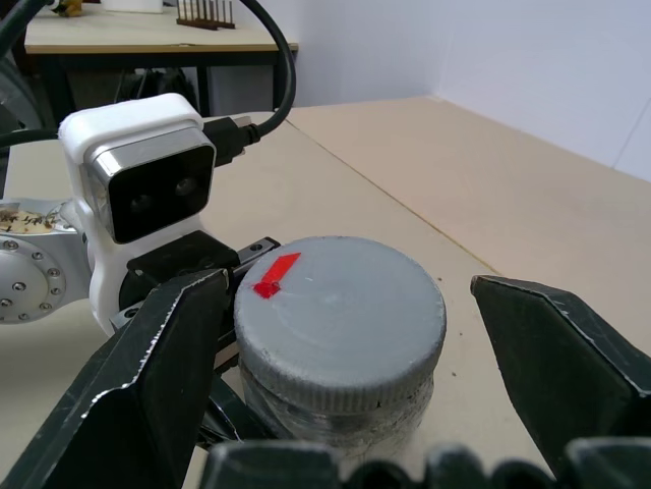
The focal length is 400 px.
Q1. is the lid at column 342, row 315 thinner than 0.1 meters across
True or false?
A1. True.

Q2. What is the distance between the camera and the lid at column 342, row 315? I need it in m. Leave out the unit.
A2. 0.092

